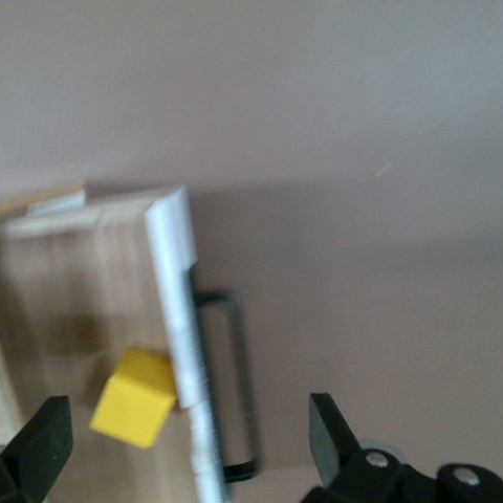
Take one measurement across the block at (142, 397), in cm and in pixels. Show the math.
True size ≈ 6.0 cm
Endpoints: (105, 382), (172, 410)
Apparent size = √((172 − 105)² + (410 − 382)²) = 73 px
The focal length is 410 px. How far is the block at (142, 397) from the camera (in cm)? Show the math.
Depth = focal length × true size / apparent size = 410 × 6.0 / 73 = 33.7 cm
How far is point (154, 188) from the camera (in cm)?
44.2
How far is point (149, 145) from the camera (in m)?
0.430
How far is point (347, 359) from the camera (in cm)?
47.0
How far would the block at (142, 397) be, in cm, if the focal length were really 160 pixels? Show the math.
Depth = focal length × true size / apparent size = 160 × 6.0 / 73 = 13.2 cm
